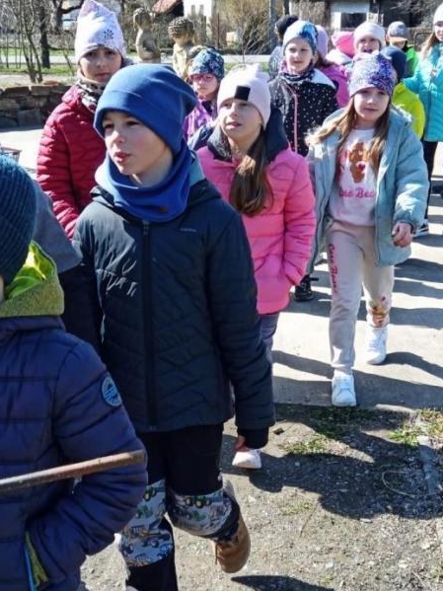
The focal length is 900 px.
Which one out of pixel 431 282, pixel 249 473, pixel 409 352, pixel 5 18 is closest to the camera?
pixel 249 473

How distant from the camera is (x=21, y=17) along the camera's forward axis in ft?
62.0

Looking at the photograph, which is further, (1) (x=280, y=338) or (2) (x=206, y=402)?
(1) (x=280, y=338)

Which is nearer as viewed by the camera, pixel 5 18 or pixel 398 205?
pixel 398 205

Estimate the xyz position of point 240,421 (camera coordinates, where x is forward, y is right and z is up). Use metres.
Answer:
(3.04, 0.06, -0.43)

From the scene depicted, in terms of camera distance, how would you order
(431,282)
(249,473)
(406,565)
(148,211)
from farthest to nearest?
1. (431,282)
2. (249,473)
3. (406,565)
4. (148,211)

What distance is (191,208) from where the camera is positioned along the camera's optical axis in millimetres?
2867

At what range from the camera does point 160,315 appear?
9.34 feet

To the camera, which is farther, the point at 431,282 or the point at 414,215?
the point at 431,282

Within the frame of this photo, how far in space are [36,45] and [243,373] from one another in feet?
75.0

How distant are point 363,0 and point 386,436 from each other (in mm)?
47632

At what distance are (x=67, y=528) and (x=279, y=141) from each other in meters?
2.67

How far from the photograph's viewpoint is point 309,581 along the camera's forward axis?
3.48m

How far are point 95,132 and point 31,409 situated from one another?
2.42 meters

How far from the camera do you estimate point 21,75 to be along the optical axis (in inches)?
809

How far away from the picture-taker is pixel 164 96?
9.02ft

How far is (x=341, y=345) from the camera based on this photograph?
502 cm

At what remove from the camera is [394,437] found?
4.62 meters

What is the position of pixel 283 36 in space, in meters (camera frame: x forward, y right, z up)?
(6.75, 0.46, 1.92)

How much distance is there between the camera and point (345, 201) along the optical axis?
16.6 ft

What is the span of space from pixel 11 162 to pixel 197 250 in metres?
0.91

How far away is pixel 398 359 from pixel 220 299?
298 cm

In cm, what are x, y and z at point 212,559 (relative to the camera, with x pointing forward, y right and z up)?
(364, -4, -107)
